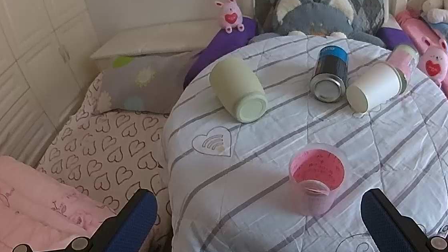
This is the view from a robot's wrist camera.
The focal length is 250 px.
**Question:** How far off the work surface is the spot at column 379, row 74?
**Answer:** 5.6 cm.

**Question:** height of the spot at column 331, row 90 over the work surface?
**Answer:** 2.7 cm.

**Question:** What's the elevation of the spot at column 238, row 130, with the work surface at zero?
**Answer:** 0.0 cm.

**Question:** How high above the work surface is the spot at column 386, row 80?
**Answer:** 5.1 cm.

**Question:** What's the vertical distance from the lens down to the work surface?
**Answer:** 28.0 cm.

